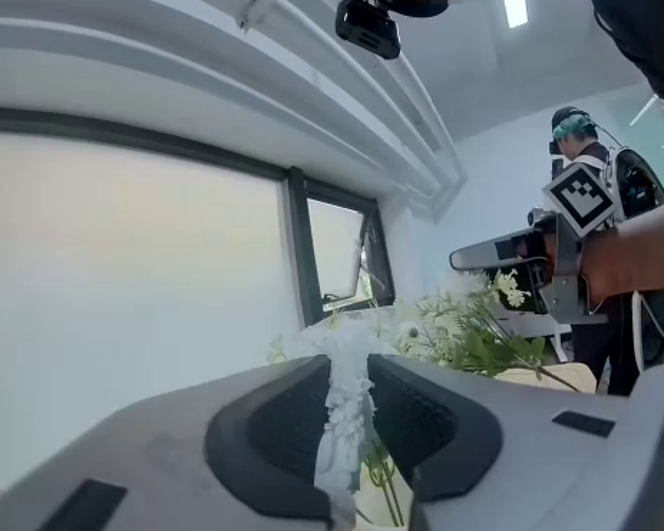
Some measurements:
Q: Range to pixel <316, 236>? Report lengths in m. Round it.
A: From the lens, pixel <316, 236> is about 1.4 meters away.
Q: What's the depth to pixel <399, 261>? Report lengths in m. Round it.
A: Pixel <399, 261> sits 1.7 meters from the camera.
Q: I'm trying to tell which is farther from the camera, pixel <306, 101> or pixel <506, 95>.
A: Checking pixel <306, 101> against pixel <506, 95>, the farther from the camera turns out to be pixel <506, 95>.
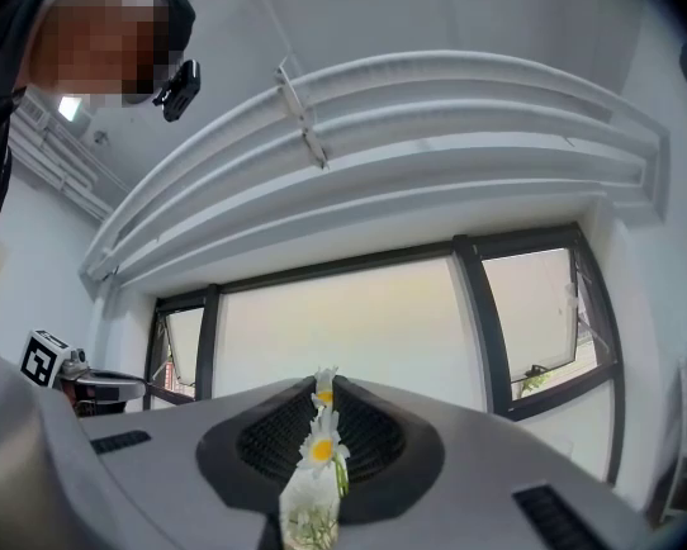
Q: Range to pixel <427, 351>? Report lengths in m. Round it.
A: From the lens, pixel <427, 351> is about 0.8 meters away.
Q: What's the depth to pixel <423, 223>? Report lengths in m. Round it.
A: Pixel <423, 223> sits 0.8 meters from the camera.
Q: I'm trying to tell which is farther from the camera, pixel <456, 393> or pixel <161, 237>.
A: Checking pixel <456, 393> against pixel <161, 237>, the farther from the camera turns out to be pixel <161, 237>.
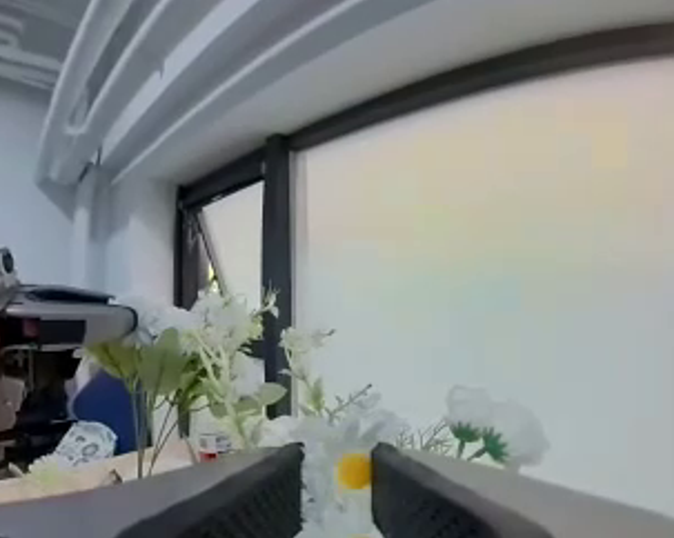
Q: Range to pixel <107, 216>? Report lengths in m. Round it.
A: From the lens, pixel <107, 216> is about 2.1 meters away.
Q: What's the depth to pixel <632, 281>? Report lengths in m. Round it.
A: Pixel <632, 281> sits 0.6 meters from the camera.
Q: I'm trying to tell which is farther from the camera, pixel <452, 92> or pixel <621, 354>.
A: Checking pixel <452, 92> against pixel <621, 354>, the farther from the camera turns out to be pixel <452, 92>.
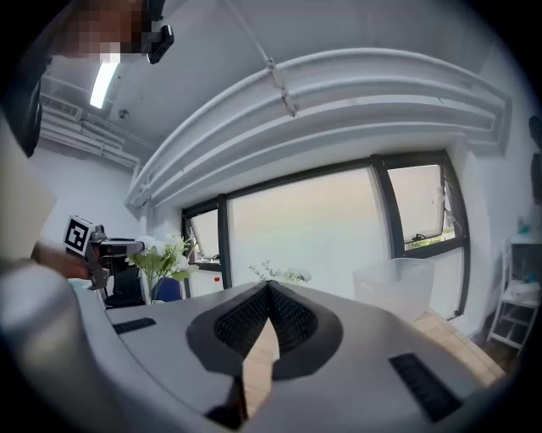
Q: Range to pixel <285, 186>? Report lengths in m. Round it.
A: From the lens, pixel <285, 186> is about 1.3 meters away.
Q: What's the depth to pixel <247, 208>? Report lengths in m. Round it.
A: Pixel <247, 208> sits 1.4 meters from the camera.
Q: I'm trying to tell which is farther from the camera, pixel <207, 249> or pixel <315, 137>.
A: Checking pixel <207, 249> against pixel <315, 137>, the farther from the camera turns out to be pixel <207, 249>.
